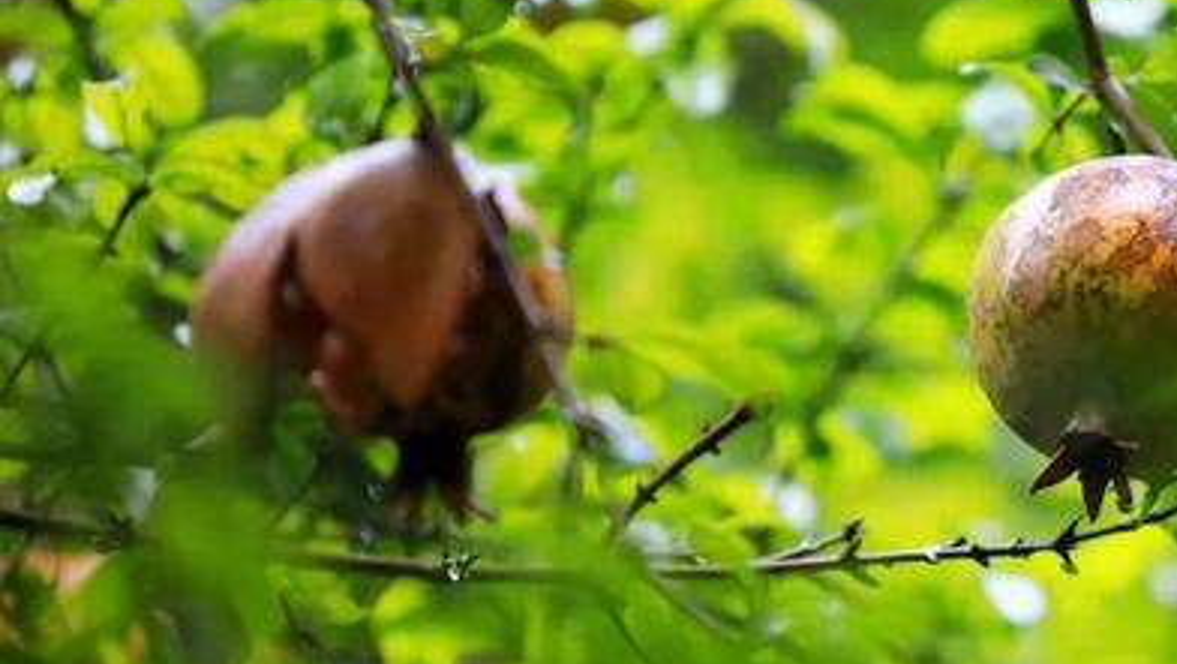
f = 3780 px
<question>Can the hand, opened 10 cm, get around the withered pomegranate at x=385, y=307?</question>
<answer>yep</answer>
